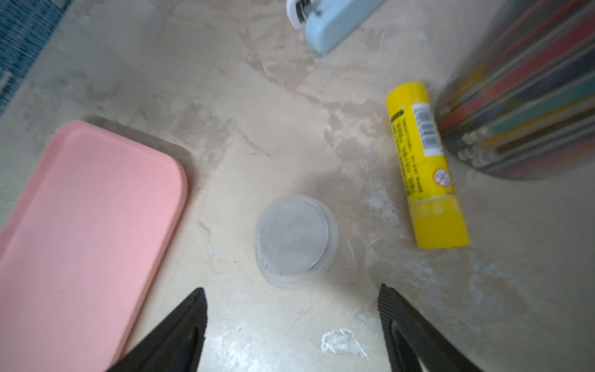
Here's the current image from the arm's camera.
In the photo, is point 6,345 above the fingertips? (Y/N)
N
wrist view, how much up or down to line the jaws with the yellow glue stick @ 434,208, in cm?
up: 2.4 cm
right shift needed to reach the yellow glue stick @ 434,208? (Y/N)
Y
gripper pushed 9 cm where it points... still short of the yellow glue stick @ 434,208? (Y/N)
N
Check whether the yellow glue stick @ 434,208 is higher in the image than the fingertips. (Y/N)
Y
